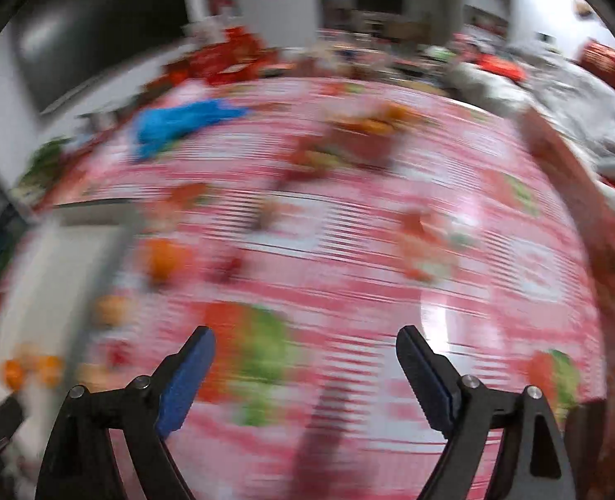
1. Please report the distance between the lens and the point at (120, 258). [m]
approximately 0.199 meters
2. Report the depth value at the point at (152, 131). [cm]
approximately 34.7 centimeters
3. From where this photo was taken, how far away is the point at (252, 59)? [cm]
approximately 204.3 centimeters
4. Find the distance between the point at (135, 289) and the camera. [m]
approximately 0.184 meters
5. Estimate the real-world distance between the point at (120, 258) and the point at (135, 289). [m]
approximately 0.043 meters
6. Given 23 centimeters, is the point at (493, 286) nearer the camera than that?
yes
